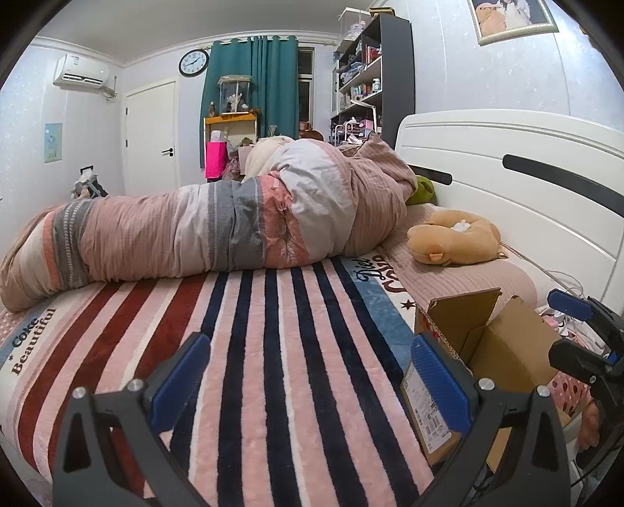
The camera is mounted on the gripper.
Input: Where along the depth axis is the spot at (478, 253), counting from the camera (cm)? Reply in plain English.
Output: Along the camera's viewing axis, the spot at (478, 253) is 51.5 cm out.
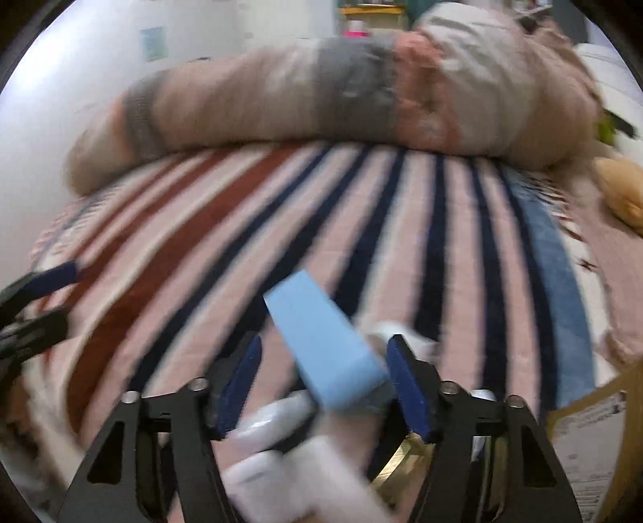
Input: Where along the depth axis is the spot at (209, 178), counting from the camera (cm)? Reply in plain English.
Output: Along the camera's viewing axis, the spot at (209, 178) is 40.0 cm out.
